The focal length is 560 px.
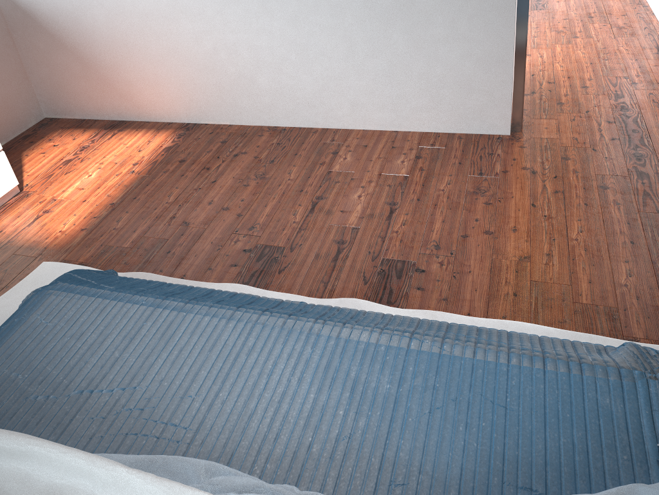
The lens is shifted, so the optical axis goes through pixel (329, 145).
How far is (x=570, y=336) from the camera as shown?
1722 millimetres

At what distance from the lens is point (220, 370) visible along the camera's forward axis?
1417 millimetres

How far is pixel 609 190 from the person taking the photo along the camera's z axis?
7.73 ft

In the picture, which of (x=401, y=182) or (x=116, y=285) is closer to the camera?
(x=116, y=285)

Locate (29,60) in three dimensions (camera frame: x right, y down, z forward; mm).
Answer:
(-1903, -540, 3566)

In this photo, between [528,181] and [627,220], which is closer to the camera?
[627,220]

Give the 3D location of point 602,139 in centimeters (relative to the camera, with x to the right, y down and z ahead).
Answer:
(132, -3, 271)

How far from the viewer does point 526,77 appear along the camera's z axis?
343 cm

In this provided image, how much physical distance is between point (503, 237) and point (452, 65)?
0.95 metres

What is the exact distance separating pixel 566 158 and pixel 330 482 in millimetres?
1929

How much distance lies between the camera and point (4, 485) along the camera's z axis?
117 centimetres

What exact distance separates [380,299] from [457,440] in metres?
0.80

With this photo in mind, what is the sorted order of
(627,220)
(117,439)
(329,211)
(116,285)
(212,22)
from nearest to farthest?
1. (117,439)
2. (116,285)
3. (627,220)
4. (329,211)
5. (212,22)

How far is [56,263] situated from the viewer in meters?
2.35

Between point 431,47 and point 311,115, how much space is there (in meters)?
0.79

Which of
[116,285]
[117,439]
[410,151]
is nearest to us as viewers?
[117,439]

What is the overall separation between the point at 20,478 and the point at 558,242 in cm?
181

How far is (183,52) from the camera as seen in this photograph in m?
3.19

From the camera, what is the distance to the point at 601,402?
1.22 metres

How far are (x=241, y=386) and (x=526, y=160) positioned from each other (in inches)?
70.0

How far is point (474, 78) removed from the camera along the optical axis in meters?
2.75

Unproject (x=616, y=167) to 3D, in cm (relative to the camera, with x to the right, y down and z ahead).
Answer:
(128, 10, 250)
